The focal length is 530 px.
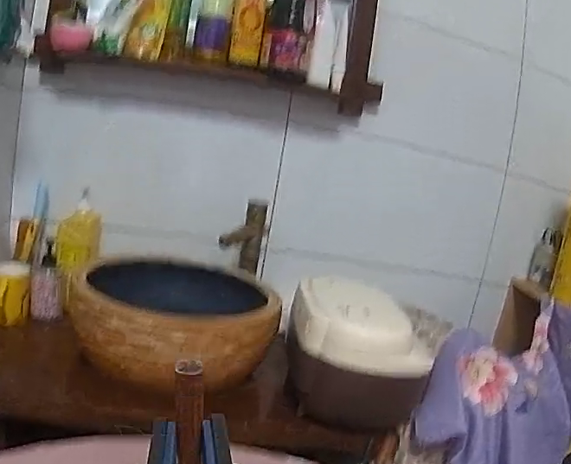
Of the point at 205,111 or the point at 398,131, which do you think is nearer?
the point at 205,111

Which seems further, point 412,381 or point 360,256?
point 360,256

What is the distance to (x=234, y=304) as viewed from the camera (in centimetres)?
104.7

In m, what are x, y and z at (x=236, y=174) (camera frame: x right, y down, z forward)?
(-0.107, -0.128, 1.185)

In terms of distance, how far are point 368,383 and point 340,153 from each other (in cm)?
60.2

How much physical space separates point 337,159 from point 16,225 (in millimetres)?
754

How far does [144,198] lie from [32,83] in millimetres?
370

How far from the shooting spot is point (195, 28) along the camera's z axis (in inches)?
40.63

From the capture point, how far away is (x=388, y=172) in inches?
49.42

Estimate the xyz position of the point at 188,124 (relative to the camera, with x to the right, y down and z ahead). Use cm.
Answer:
(-20.8, -23.9, 114.2)

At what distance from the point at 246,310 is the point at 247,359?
0.568 feet

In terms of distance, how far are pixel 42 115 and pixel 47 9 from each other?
0.810 feet

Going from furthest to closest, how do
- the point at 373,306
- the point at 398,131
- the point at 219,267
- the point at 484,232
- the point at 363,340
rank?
the point at 484,232
the point at 398,131
the point at 219,267
the point at 373,306
the point at 363,340

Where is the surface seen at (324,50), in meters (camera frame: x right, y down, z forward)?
(0.093, -0.386, 1.086)

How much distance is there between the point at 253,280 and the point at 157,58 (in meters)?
0.491

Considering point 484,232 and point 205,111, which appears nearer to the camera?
point 205,111

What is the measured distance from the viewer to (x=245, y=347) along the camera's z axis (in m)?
0.842

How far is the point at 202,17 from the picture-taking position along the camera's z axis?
102.1 centimetres

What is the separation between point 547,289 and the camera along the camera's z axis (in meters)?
1.282

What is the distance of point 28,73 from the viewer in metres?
1.045

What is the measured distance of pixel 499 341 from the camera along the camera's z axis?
1398 mm

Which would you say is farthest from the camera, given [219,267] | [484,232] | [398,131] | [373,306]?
[484,232]

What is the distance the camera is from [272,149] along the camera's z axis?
1.190 m
